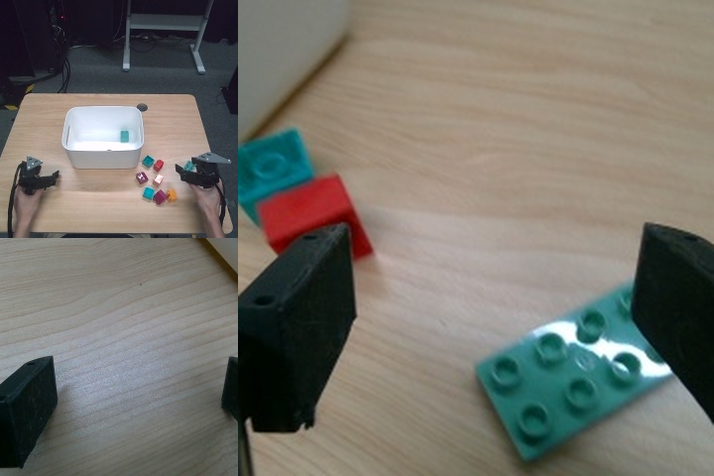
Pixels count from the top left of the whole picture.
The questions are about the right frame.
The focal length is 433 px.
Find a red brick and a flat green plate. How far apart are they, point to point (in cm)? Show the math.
Red brick: at (310, 213), depth ≈ 15.0 cm
Flat green plate: at (576, 365), depth ≈ 13.2 cm
Difference across the image ≈ 10.0 cm
Depth difference = 15.0 - 13.2 = 1.8 cm
Total distance = √(difference across the image² + depth difference²) = √(10.0² + 1.8²) = 10.2 cm
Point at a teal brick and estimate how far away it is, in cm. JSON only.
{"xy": [268, 167], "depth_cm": 18.4}
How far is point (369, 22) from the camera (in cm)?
27.7
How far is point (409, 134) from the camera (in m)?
0.21
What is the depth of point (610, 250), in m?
0.17
